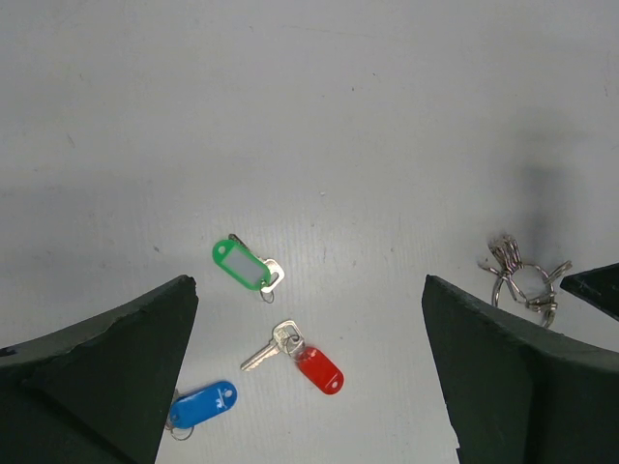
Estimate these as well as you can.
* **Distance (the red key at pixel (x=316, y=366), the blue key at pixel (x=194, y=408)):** 10 cm
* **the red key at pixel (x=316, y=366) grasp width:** 2 cm
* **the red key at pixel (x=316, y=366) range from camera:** 30 cm
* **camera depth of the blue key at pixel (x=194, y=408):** 27 cm
